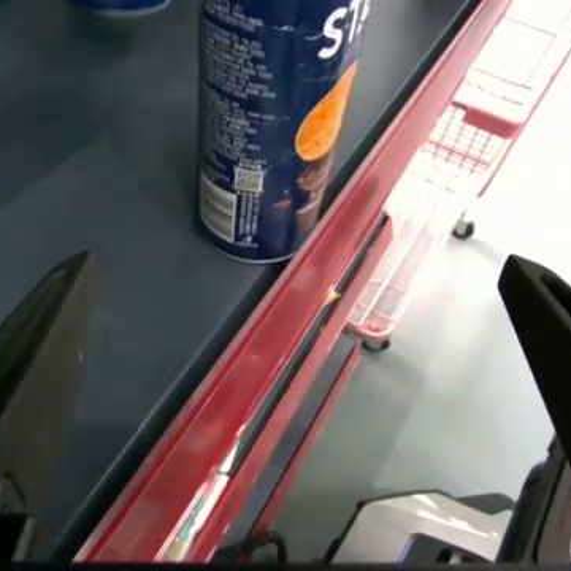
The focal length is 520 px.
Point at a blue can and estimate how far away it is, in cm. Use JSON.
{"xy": [273, 129], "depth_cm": 20.9}
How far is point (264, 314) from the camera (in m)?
0.25
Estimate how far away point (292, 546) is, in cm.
104.3
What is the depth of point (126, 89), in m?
0.34
